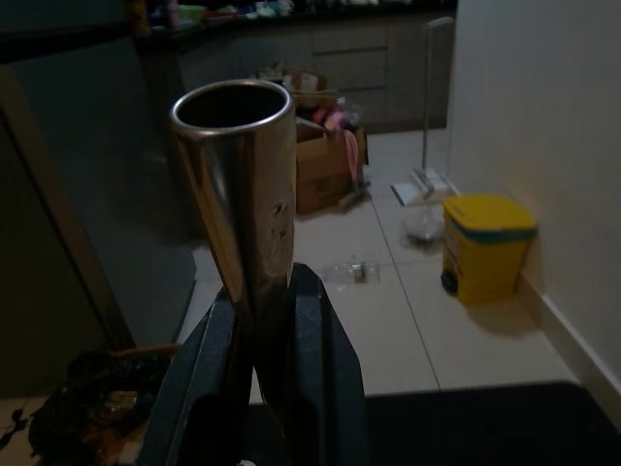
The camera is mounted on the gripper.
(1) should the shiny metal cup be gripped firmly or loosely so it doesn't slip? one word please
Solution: firmly
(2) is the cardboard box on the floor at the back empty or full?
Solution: full, with stuff piled on top
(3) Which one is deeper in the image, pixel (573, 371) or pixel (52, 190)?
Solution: Pixel (573, 371).
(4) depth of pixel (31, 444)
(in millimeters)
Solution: Around 707 mm.
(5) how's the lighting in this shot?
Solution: it's pretty dim, with most of the room in shadow.
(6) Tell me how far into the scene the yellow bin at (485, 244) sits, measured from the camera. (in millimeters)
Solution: Around 1079 mm.
